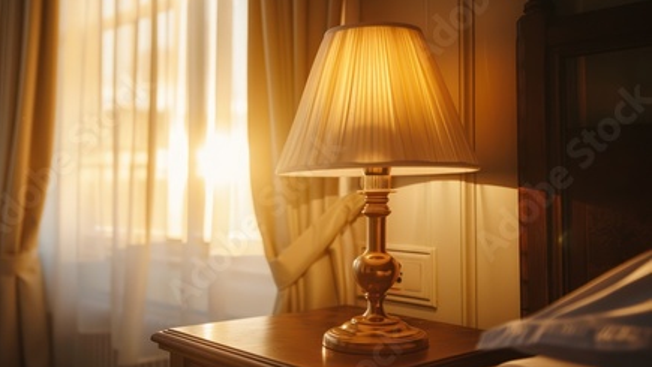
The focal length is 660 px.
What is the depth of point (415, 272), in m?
1.638
